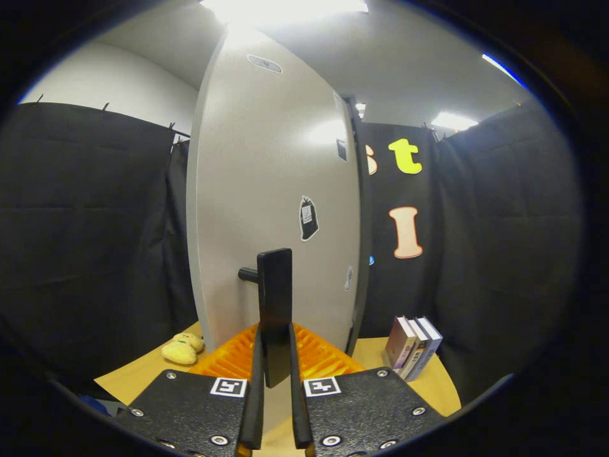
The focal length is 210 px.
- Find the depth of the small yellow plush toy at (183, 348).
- approximately 20.0 in
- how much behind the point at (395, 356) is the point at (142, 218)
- approximately 15.4 in
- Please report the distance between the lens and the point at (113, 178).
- approximately 27.4 in
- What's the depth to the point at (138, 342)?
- approximately 27.2 in
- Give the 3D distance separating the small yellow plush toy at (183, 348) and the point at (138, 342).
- approximately 22.6 in
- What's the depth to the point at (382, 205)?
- approximately 42.2 in
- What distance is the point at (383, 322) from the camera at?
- approximately 38.9 in
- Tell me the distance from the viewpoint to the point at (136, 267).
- approximately 32.0 in
